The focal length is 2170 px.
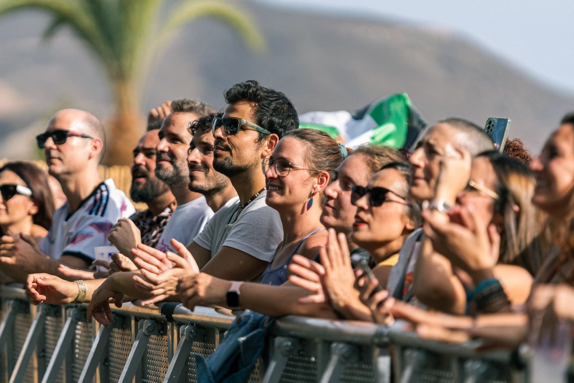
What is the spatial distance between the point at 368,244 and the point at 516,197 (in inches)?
63.4

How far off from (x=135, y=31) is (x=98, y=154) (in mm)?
32833

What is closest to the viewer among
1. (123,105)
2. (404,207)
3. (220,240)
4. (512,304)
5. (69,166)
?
(512,304)

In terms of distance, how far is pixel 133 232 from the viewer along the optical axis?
39.8ft

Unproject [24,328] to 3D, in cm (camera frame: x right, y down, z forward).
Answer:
(-172, 90, 1426)

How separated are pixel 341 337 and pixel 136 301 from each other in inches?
141

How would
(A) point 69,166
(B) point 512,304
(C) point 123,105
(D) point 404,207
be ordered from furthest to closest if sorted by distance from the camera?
(C) point 123,105 → (A) point 69,166 → (D) point 404,207 → (B) point 512,304

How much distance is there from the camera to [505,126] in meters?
11.6

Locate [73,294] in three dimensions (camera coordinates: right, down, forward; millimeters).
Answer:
(-1189, 573, 12068)

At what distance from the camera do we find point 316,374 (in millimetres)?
8244

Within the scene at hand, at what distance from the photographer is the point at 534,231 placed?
7811 millimetres

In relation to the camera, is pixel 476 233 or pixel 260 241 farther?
pixel 260 241

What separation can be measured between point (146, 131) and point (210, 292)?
675 centimetres

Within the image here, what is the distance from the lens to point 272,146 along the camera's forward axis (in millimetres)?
12110

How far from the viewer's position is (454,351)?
6668 millimetres

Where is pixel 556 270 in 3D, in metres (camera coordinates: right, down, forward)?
(0.88, 0.26, 7.10)

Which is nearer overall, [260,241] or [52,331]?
[260,241]

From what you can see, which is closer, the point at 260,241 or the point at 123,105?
the point at 260,241

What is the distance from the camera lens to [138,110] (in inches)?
1932

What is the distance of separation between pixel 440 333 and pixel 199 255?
548 centimetres

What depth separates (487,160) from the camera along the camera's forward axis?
788cm

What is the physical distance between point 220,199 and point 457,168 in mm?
5103

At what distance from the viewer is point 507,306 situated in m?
7.05
